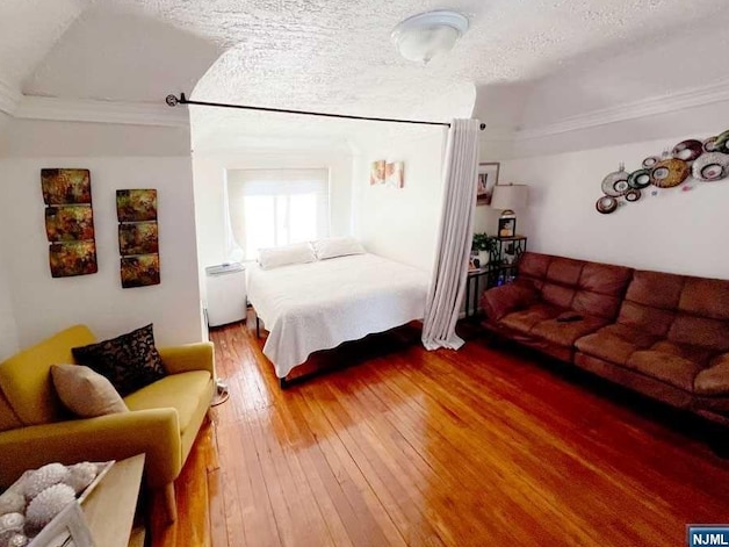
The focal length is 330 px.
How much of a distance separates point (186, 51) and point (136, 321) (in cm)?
167

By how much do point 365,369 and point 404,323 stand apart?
612 millimetres

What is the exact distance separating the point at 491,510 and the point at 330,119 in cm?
359

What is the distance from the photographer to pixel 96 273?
208 centimetres

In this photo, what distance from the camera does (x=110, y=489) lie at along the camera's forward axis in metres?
1.30

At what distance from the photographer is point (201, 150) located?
3977mm

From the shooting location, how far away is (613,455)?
1.96m

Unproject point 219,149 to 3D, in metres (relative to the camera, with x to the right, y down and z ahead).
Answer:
(-1.76, -1.52, 4.07)

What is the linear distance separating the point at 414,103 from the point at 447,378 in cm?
251

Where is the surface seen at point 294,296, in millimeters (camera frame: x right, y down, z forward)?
(-614, 203, 2920)

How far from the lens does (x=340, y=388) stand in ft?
8.80

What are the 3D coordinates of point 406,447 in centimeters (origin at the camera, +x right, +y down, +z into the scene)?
(26, 107, 205)

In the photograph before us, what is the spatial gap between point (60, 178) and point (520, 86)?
3314mm

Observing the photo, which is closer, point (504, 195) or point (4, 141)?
point (4, 141)

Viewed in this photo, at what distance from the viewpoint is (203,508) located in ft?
5.48

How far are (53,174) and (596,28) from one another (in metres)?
3.12

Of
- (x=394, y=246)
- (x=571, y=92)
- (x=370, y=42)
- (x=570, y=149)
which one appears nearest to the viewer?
(x=370, y=42)

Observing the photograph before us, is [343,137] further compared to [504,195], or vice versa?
[343,137]

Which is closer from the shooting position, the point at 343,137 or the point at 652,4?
the point at 652,4

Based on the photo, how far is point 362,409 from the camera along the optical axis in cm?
243

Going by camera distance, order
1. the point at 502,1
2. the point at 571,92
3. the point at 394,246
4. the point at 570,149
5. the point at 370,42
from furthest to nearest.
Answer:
the point at 394,246, the point at 570,149, the point at 571,92, the point at 370,42, the point at 502,1

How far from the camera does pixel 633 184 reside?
2.86m

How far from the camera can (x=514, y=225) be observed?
3.84m
